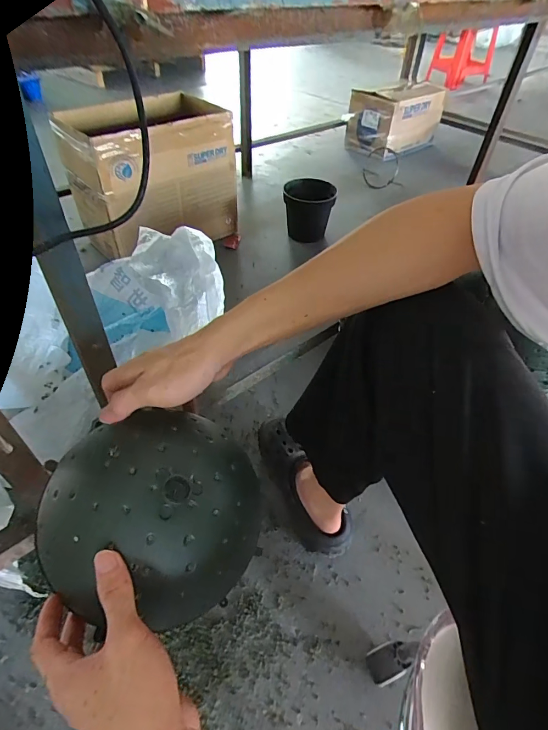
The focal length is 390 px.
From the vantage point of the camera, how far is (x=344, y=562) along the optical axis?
70.0cm

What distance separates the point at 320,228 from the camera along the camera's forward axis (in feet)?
4.92

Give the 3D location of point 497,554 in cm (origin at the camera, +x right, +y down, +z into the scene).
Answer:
(22.1, 18.7, 38.7)

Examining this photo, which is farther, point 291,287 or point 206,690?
point 206,690

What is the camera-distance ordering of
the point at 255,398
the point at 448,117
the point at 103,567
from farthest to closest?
the point at 448,117, the point at 255,398, the point at 103,567

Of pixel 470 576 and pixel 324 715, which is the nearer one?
pixel 470 576

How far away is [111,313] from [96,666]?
28.78 inches

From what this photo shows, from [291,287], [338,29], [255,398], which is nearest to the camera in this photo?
[291,287]

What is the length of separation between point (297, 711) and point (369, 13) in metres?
0.95

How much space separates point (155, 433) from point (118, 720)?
190mm

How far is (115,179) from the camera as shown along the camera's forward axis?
1.13 m

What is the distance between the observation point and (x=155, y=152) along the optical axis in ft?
3.93

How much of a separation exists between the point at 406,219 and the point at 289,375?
648 mm

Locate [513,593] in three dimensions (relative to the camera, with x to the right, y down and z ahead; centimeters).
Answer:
(22.5, 21.5, 36.9)

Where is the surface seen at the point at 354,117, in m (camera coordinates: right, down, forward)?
(0.473, -1.453, 2.309)

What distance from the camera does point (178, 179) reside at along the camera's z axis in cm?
129.4

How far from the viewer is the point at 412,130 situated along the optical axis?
2292mm

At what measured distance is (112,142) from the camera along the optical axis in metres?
1.09

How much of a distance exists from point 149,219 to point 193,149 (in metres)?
0.26

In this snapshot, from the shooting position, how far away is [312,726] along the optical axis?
0.55 m

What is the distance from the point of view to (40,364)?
63.3cm

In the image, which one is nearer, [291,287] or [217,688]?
[291,287]

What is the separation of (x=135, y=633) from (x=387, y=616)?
0.53 m
